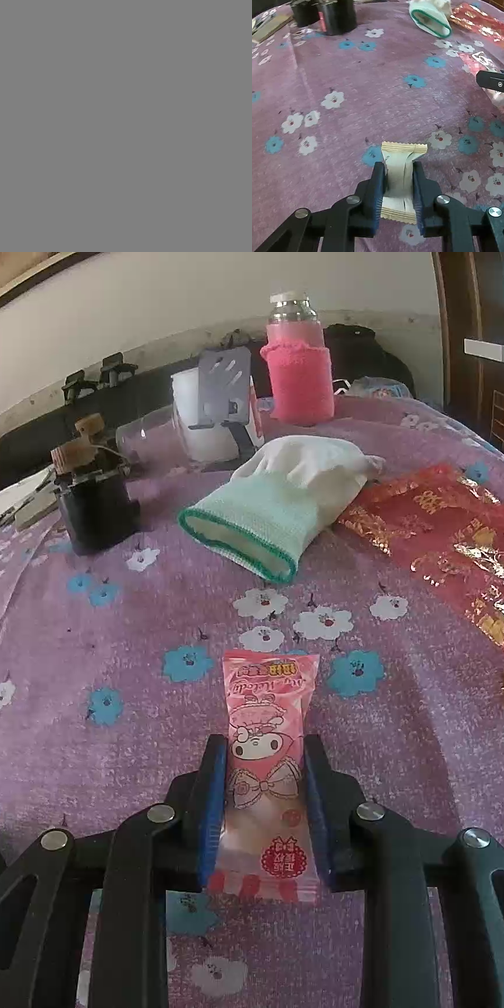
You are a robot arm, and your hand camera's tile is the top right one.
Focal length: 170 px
Query: From the camera's point of view, is the worktop at pixel x=356, y=96 more than 3 inches away?
Result: yes
Query: What's the camera's distance to point x=420, y=142? Give it in inches.
Result: 5.6 inches
Query: Say which is more distant from the camera: point x=375, y=239 or point x=503, y=147.
Result: point x=503, y=147
Query: depth of point x=451, y=17
Give it in inches.
Result: 9.5 inches
Query: Work out how much farther point x=404, y=76 lies from the camera than point x=372, y=150 does. Give it in inches.
Result: 1.6 inches
Query: How far is point x=328, y=191 from where the picture was taken? Give it in inches.
Result: 5.0 inches
